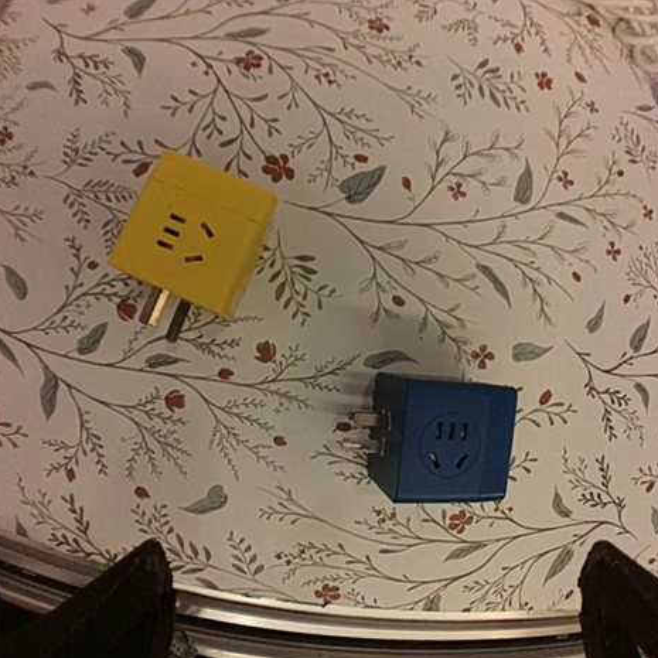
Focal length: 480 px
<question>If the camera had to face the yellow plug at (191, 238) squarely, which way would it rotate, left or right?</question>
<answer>left</answer>
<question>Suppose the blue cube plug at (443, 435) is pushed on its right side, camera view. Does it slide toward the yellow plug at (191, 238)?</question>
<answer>yes</answer>
